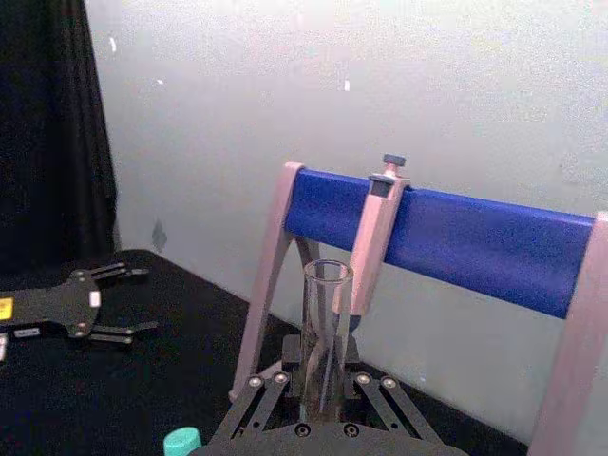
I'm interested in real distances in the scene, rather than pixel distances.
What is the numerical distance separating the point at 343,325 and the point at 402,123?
1.144ft

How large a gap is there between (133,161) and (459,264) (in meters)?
0.790

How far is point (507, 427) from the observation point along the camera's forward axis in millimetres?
410

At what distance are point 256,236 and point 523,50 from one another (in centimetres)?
44.2

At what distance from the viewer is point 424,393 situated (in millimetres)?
462

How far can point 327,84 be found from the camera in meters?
0.480

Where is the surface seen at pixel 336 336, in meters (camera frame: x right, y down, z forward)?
(0.012, 0.037, 0.129)

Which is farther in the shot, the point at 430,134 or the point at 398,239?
the point at 430,134

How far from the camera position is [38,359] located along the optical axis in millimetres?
484

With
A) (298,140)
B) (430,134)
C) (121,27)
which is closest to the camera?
(430,134)

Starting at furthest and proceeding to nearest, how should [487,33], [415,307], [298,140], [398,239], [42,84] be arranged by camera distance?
[42,84] → [298,140] → [415,307] → [487,33] → [398,239]

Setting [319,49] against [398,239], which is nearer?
[398,239]

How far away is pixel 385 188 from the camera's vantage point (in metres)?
0.298

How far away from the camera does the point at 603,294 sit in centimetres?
22.4

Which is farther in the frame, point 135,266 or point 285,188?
point 135,266

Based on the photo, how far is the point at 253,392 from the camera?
12.8 centimetres

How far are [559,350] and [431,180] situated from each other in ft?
0.729

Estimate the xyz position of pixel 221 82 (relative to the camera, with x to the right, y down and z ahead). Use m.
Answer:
(-0.130, -0.239, 0.610)

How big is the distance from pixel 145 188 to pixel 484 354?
29.24 inches

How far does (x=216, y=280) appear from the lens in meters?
0.734

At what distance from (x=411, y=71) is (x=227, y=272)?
18.51 inches

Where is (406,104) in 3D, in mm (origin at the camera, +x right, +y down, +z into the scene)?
(117, -139, 418)

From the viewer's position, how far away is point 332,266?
0.131 meters
